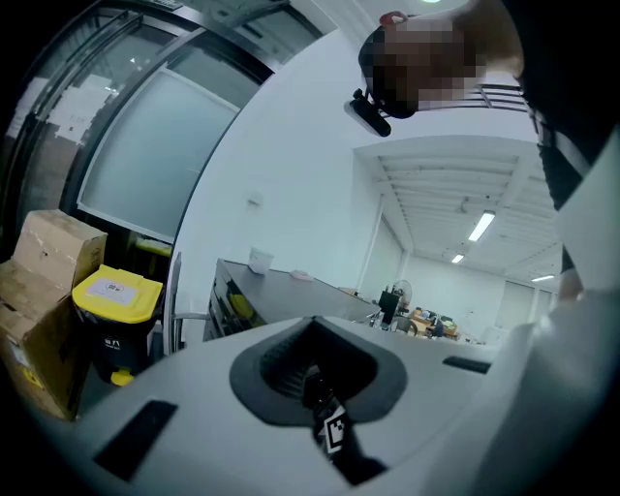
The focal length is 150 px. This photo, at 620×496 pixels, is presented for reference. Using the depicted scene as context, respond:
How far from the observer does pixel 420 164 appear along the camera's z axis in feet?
5.08

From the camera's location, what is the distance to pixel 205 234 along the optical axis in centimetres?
75.4

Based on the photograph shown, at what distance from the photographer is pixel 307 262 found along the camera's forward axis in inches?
54.13

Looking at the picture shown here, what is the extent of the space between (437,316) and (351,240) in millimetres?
5245

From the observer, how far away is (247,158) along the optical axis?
0.82m

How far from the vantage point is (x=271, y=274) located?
2.046ft

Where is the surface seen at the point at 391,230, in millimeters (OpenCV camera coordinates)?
(2046, -413, 3436)

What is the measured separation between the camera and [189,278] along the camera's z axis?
71.7 centimetres

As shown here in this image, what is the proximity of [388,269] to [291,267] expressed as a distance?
370.4cm

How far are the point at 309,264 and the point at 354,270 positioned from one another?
965 mm

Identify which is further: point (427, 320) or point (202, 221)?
point (427, 320)

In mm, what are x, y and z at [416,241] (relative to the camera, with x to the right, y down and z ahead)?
(3589, -156, 4395)

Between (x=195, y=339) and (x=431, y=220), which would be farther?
(x=431, y=220)

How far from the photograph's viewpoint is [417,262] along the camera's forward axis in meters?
5.05

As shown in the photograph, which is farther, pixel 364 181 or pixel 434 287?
pixel 434 287

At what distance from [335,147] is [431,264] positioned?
19.006 ft

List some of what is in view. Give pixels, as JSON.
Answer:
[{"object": "yellow-lidded bin", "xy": [116, 292]}]

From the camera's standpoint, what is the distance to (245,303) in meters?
0.29
